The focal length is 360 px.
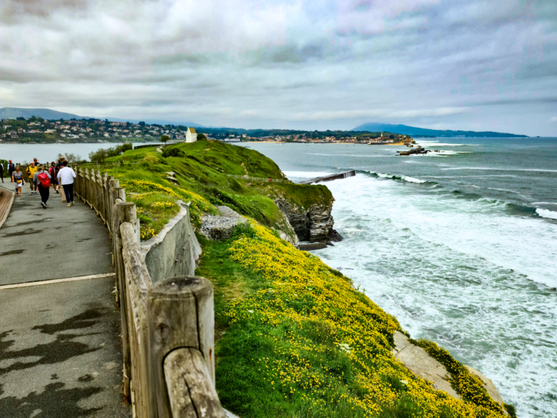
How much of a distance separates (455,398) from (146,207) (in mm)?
10777

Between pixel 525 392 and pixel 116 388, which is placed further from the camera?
pixel 525 392

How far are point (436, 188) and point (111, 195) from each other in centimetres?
6935

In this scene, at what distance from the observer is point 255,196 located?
37434 millimetres

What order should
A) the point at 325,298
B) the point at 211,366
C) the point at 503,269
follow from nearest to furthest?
the point at 211,366
the point at 325,298
the point at 503,269

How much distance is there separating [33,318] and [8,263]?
13.7ft

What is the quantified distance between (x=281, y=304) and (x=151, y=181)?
41.6 feet

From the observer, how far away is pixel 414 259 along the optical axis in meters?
28.4

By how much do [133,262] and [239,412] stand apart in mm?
3615

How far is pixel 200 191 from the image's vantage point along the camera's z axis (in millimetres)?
28822

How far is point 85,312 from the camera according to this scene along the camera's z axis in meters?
7.62

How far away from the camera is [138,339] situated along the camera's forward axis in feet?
10.6

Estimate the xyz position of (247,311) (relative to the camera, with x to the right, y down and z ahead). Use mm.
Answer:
(-829, 2767, 9612)

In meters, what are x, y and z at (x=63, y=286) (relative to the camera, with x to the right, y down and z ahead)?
(-5.35, 1.92, 8.87)

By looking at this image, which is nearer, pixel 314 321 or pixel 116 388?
pixel 116 388

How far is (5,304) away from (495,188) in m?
77.7

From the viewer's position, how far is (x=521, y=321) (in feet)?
62.0

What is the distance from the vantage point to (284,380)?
6906 mm

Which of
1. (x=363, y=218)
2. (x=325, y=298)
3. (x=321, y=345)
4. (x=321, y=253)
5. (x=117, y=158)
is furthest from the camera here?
(x=117, y=158)

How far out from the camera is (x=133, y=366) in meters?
4.10

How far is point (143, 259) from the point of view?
14.6 feet

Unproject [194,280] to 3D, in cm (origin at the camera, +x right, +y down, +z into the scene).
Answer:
(-49, 42, 207)

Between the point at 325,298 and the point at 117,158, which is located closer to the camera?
the point at 325,298
